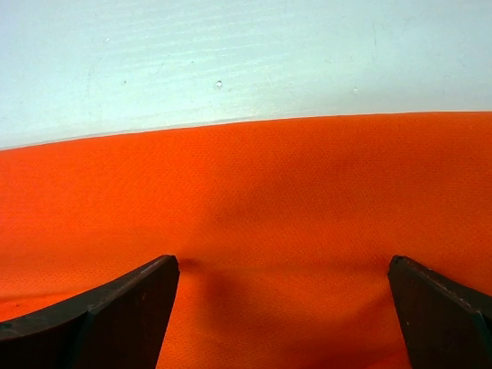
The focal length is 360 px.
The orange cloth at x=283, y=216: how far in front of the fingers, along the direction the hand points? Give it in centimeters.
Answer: 2 cm
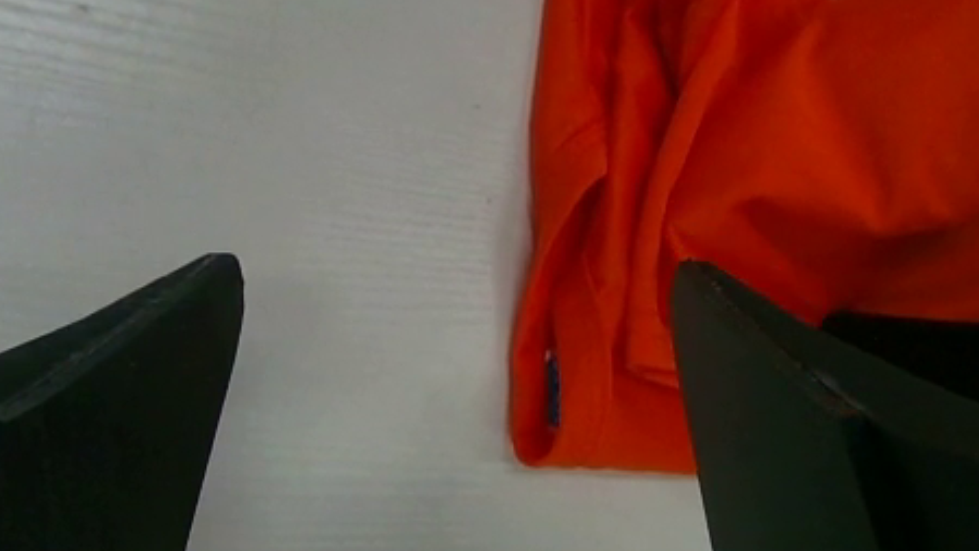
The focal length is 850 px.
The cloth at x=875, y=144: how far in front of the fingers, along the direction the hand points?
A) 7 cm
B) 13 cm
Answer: A)
